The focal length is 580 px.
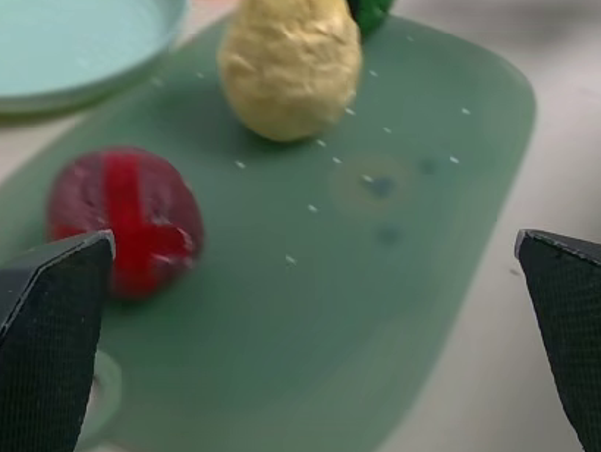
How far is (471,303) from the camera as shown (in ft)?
0.803

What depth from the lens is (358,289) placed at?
24.1 centimetres

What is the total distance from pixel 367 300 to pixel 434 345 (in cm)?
3.1

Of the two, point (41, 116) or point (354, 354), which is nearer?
point (354, 354)

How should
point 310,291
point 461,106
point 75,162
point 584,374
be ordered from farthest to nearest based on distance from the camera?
point 461,106, point 310,291, point 75,162, point 584,374

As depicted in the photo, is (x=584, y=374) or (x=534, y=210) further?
(x=534, y=210)

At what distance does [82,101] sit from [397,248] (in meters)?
0.181

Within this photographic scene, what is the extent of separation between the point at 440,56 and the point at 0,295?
0.338 metres

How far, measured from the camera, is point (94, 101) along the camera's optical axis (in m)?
0.307

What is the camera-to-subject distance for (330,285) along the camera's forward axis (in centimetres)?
24.1

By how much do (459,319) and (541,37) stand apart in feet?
0.820

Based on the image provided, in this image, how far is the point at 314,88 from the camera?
0.256 meters

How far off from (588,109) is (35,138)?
31.1 centimetres

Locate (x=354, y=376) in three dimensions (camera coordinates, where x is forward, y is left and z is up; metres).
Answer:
(0.216, -0.019, -0.055)

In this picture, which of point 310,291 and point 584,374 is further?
point 310,291

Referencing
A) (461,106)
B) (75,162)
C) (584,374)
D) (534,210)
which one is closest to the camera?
(584,374)

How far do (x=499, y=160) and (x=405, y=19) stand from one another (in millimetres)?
140

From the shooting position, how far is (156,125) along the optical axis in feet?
0.975

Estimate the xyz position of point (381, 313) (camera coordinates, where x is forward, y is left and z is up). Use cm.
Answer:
(23.5, -3.2, -3.5)

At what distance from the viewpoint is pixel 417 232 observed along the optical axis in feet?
0.869

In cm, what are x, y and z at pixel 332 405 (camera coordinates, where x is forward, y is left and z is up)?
(20.7, -1.1, -6.3)

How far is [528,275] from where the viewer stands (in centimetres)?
10.1

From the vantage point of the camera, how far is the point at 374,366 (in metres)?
0.219
